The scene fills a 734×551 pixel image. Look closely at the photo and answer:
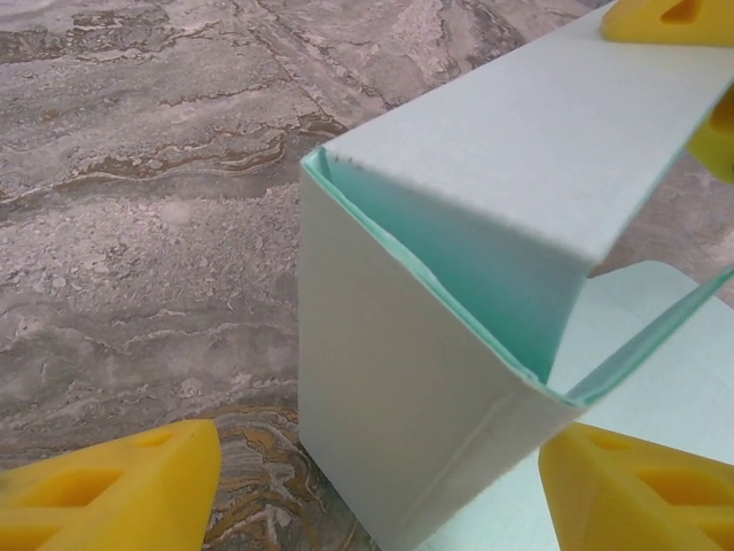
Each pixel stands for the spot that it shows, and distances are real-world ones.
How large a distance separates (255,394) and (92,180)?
0.109 meters

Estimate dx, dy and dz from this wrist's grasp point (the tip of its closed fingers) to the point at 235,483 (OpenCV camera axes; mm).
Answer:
(-40, 24, 34)

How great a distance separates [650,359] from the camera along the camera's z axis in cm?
19.4

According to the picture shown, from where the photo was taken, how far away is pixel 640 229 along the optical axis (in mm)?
254

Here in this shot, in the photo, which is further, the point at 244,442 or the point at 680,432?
the point at 680,432

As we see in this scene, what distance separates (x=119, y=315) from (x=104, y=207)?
0.049 meters

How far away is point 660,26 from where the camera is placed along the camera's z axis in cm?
8.6

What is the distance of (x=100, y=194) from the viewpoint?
17.3 cm

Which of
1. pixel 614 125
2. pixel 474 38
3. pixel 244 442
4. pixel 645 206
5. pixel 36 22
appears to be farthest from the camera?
pixel 474 38

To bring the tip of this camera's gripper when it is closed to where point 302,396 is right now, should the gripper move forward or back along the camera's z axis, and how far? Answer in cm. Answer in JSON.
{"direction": "forward", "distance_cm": 1.9}

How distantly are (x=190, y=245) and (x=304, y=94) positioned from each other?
120mm

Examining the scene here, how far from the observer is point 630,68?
0.079 metres

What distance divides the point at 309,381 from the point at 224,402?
51mm

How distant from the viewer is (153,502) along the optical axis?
0.068 meters

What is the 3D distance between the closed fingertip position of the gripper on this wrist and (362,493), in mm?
27

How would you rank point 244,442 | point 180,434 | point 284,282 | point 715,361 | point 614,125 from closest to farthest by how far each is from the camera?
point 614,125 → point 180,434 → point 244,442 → point 284,282 → point 715,361

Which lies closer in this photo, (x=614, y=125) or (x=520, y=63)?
(x=614, y=125)

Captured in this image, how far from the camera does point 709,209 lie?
11.33 inches

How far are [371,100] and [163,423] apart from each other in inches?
7.96

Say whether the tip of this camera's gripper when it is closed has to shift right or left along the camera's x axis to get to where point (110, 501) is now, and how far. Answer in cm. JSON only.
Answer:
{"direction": "left", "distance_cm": 3.7}

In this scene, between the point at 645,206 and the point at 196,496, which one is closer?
the point at 196,496

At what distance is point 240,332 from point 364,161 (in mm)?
111

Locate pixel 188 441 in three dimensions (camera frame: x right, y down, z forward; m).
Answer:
(-0.033, 0.030, 0.080)

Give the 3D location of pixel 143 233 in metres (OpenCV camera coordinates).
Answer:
(-0.086, -0.016, 0.168)

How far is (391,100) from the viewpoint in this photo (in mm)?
265

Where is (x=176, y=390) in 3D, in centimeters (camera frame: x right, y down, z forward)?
(-6.0, 3.5, 13.8)

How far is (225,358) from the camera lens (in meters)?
0.148
